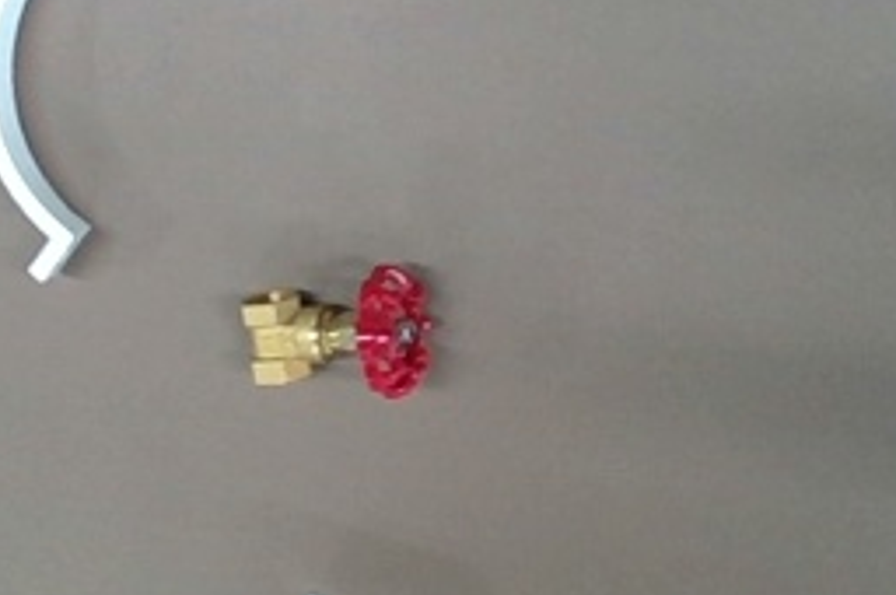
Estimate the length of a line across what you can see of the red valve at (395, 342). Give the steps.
Physical size ≈ 5.0 cm
Opposite edges: (395, 267), (395, 397)
Size in the image = 397 - 267 = 130 px
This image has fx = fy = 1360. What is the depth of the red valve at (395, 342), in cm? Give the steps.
Depth = focal length * physical size / size in the image = 1360 * 5.0 / 130 = 52.3 cm
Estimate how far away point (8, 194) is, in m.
0.58
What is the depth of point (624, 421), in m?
0.55
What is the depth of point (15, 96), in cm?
57.3
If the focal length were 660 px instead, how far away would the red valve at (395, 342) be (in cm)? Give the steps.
Depth = focal length * physical size / size in the image = 660 * 5.0 / 130 = 25.4 cm
